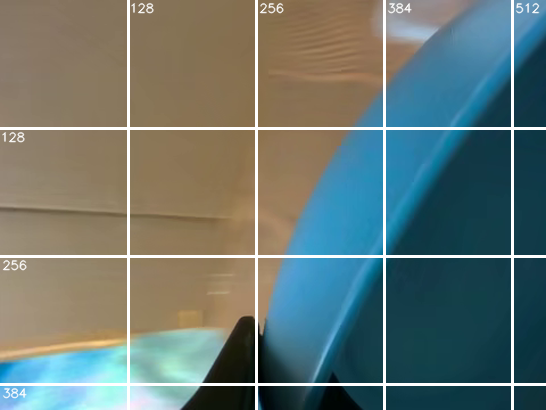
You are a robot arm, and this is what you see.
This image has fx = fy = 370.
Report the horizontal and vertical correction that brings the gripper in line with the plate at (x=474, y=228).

Right: 6.8 cm and up: 1.2 cm.

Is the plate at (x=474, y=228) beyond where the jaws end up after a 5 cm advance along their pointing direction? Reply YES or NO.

NO.

